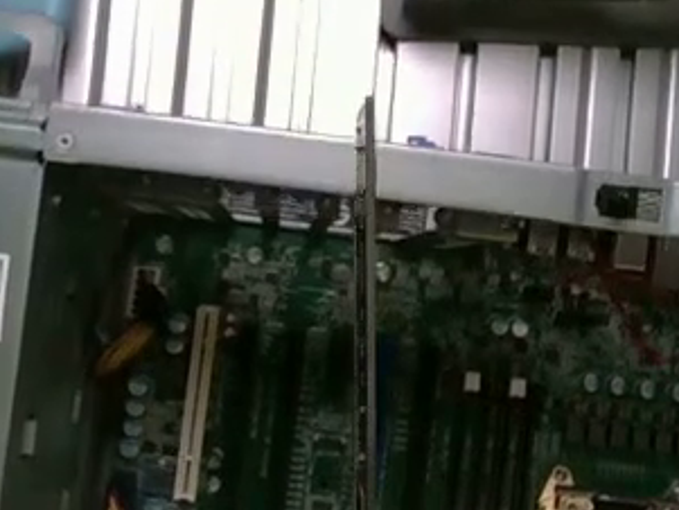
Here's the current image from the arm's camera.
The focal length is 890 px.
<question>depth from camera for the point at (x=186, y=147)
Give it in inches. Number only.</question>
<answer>10.1</answer>
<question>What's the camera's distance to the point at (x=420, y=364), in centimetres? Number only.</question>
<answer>41.0</answer>
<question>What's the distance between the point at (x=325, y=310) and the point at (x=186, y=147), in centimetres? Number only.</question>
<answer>16.8</answer>
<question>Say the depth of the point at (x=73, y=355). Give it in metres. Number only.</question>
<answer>0.329</answer>
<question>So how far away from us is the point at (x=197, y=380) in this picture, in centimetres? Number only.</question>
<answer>39.1</answer>
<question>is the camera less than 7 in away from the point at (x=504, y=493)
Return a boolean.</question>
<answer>false</answer>
